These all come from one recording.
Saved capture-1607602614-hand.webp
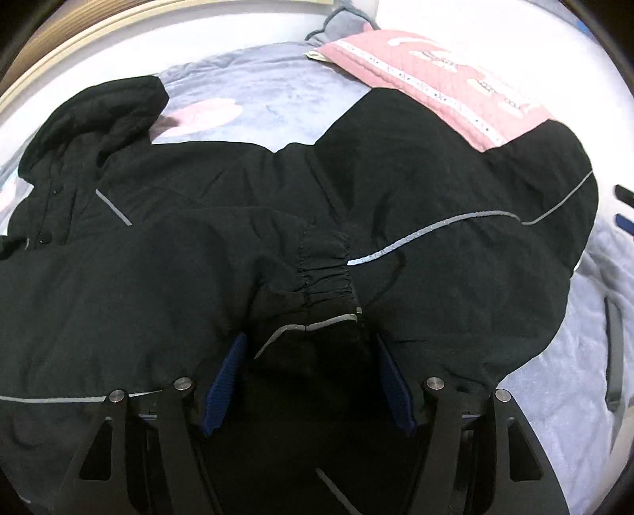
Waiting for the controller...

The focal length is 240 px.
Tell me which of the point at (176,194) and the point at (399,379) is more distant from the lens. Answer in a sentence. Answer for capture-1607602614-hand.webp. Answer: I think the point at (176,194).
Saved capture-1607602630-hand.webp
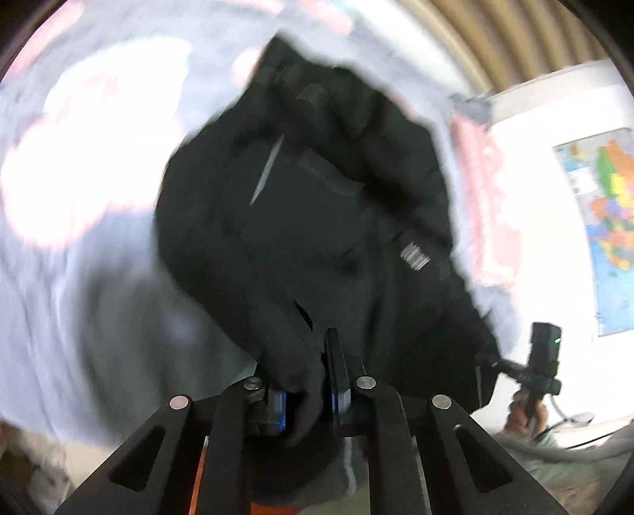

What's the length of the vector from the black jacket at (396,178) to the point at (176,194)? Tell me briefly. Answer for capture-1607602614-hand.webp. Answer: Just about 184mm.
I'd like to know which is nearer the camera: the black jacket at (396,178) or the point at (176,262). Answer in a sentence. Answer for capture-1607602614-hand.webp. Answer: The point at (176,262) is in front.
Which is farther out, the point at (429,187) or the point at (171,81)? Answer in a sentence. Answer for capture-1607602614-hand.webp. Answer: The point at (171,81) sits farther back.
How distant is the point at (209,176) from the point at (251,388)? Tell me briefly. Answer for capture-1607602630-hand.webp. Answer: About 188mm apart.
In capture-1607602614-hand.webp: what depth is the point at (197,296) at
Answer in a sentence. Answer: It's 138mm away.
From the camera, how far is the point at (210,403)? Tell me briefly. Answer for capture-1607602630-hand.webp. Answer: 70mm from the camera.
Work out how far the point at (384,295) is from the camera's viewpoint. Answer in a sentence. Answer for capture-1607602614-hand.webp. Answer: It's 147mm away.
